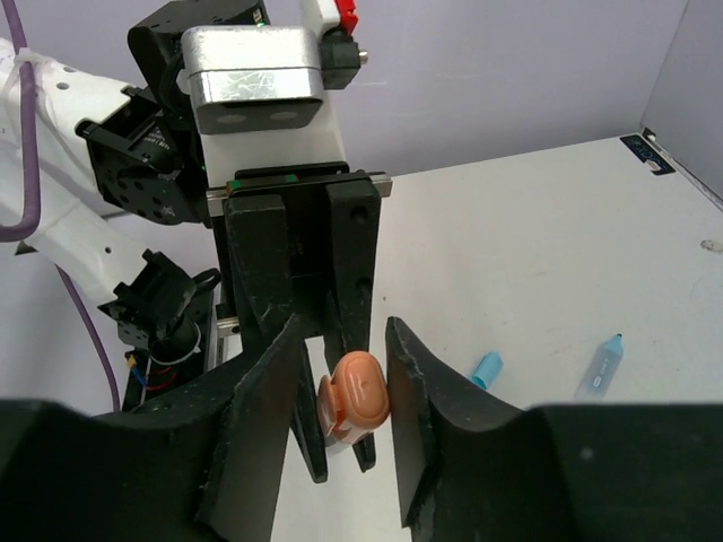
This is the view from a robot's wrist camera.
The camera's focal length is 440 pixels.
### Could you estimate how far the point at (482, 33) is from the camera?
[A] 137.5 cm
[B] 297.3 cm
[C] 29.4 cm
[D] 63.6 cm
D

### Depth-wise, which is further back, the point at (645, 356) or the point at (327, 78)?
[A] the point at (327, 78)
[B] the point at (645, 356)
B

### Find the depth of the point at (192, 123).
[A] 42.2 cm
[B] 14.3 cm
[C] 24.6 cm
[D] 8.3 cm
C

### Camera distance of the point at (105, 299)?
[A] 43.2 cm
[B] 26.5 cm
A

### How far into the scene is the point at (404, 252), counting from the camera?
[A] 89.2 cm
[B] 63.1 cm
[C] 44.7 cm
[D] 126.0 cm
B

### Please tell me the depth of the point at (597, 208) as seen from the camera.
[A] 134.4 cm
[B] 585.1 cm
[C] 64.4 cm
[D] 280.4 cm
C

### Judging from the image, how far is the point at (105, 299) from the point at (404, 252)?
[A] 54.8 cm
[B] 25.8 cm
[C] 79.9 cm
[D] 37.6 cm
D

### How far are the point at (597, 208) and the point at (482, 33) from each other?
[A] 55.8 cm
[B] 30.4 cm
B

